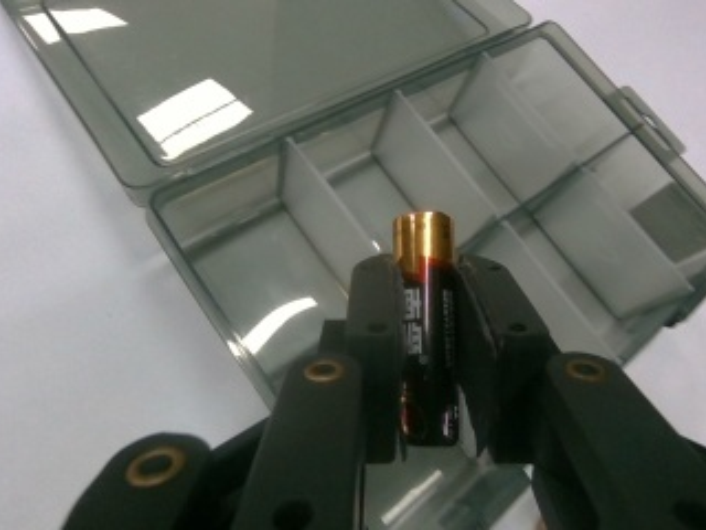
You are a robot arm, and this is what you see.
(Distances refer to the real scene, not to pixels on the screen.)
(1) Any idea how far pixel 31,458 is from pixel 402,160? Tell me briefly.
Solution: Estimated: 0.163m.
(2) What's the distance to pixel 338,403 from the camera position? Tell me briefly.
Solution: About 0.063m from the camera.
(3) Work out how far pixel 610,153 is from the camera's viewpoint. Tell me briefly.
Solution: Roughly 0.206m from the viewpoint.
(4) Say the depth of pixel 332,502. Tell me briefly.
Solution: Somewhere near 0.049m.
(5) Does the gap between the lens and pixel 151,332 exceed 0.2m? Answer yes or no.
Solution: no
